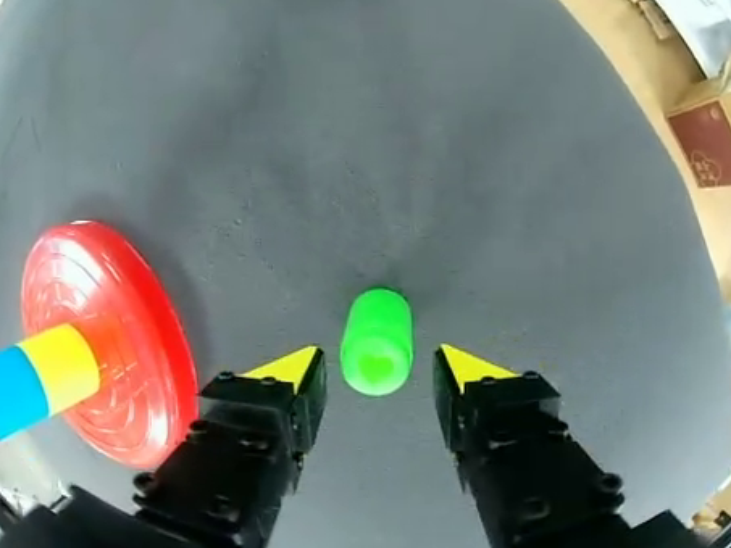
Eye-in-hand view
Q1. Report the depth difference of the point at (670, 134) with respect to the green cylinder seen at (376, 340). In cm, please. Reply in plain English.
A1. It's 62 centimeters farther away.

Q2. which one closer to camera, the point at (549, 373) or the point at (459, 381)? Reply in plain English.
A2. The point at (459, 381) is closer to the camera.

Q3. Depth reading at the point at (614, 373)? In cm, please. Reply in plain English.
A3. The camera is 15 centimeters from the point at (614, 373).

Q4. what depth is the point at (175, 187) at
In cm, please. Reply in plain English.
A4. About 16 centimeters.

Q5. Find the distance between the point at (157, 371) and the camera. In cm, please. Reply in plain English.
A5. Close to 16 centimeters.

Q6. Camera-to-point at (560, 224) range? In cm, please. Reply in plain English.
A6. I'd estimate 14 centimeters.

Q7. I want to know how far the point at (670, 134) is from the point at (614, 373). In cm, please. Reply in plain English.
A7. roughly 117 centimeters

